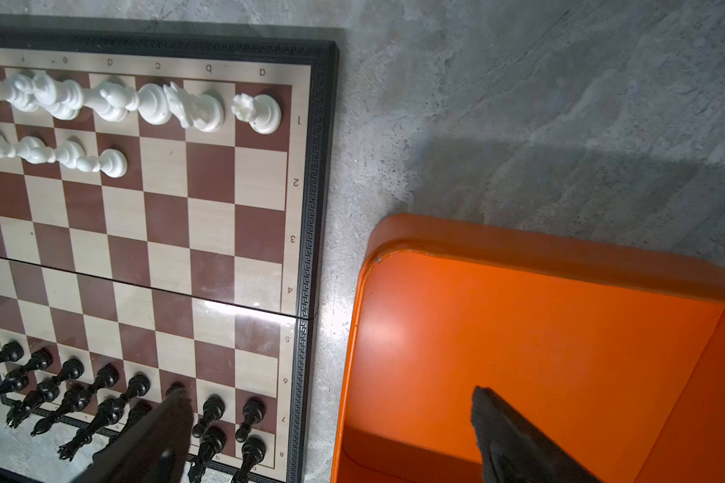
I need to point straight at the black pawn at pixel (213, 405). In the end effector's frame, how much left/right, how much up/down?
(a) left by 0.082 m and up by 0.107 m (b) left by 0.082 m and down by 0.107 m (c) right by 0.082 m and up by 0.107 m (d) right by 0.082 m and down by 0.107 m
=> (b) left by 0.082 m and down by 0.107 m
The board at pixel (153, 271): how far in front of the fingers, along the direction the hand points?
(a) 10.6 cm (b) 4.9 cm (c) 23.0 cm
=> (a) 10.6 cm
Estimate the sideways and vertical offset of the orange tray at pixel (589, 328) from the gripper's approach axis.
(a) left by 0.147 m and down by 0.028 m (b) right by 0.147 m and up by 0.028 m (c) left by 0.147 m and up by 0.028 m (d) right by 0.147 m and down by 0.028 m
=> (d) right by 0.147 m and down by 0.028 m
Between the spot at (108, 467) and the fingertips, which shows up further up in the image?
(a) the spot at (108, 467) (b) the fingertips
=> (b) the fingertips
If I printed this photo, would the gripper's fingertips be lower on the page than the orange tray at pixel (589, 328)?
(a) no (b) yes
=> (b) yes
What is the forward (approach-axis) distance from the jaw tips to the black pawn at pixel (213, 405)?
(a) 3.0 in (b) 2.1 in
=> (a) 3.0 in
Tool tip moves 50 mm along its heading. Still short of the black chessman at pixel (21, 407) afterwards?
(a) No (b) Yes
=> (b) Yes
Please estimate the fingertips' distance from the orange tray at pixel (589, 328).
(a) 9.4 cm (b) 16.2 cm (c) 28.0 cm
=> (b) 16.2 cm
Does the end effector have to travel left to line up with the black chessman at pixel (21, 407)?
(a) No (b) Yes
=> (b) Yes
